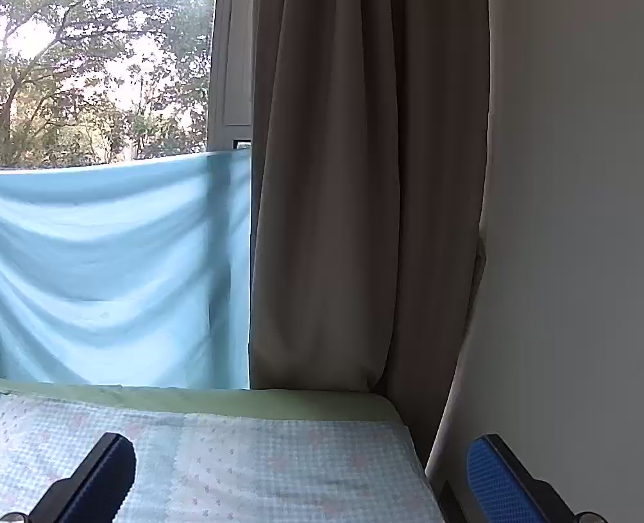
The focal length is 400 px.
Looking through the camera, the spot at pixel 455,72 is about 84.7 cm away.
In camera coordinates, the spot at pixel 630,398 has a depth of 41.8 cm.
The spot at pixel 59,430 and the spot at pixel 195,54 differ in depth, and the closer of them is the spot at pixel 59,430.
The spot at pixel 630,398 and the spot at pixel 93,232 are 133.5 cm apart.
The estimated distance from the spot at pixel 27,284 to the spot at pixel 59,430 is 56.8 cm.
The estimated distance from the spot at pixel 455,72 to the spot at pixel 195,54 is 74.2 cm.
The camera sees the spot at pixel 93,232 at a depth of 105.0 cm.
